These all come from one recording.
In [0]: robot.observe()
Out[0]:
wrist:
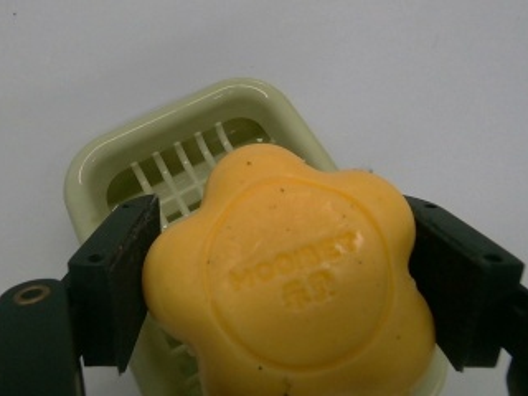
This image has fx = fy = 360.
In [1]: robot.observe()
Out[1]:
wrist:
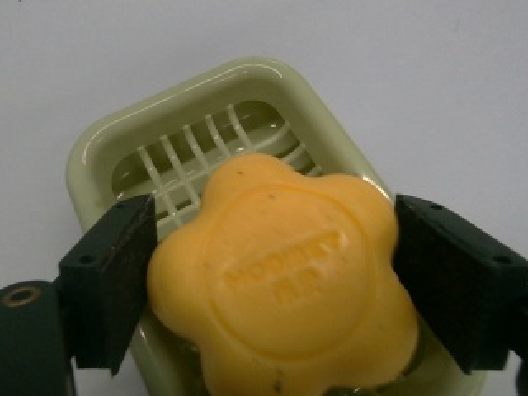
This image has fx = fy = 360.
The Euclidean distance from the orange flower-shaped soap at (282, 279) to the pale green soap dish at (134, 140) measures 7.6 cm.
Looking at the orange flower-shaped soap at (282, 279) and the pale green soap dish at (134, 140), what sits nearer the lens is the orange flower-shaped soap.
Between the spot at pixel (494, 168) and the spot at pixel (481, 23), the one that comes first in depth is the spot at pixel (494, 168).
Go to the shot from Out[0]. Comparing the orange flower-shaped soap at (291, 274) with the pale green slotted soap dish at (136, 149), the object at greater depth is the pale green slotted soap dish.
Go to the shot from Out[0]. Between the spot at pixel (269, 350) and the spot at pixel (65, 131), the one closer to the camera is the spot at pixel (269, 350).
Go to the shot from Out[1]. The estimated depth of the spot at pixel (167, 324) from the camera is 7.1 cm.
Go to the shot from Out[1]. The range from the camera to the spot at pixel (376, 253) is 7.4 cm.
